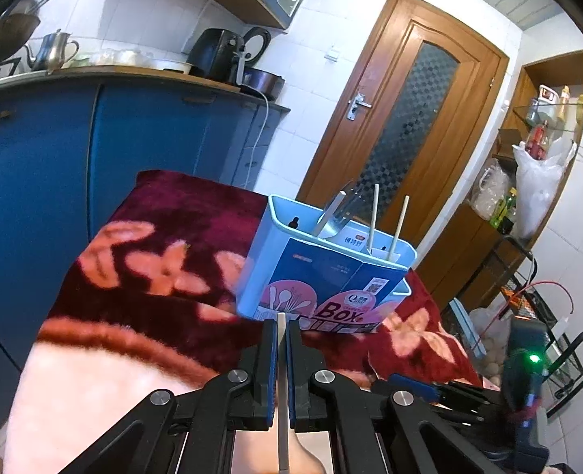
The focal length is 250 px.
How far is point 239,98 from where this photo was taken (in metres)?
0.893

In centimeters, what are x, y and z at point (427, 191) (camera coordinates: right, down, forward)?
(84.0, -29.7, 138.2)

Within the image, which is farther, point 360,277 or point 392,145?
point 392,145

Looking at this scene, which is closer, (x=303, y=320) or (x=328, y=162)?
(x=303, y=320)

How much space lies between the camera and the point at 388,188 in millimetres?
1447

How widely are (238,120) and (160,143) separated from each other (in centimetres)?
46.2

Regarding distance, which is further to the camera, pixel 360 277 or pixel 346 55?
pixel 346 55

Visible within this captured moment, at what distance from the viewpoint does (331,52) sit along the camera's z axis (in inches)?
47.73

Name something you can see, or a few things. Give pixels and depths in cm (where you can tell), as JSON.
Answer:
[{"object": "wooden door", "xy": [403, 118], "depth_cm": 125.5}, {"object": "wire rack", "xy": [553, 349]}, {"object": "thin white chopstick", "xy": [282, 390]}, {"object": "light blue utensil box", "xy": [273, 264], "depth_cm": 20.5}]

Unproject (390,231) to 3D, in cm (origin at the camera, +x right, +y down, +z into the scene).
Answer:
(64.1, -4.5, 154.5)

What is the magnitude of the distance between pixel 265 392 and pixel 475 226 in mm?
1292

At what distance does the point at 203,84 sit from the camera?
0.623m

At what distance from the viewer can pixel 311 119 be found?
142.4 centimetres

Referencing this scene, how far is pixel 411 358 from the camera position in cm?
27.3

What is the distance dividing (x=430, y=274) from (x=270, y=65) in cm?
158.1

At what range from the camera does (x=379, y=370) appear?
242 millimetres

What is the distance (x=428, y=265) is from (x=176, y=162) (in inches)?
53.99

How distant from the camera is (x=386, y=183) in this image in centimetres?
144.1
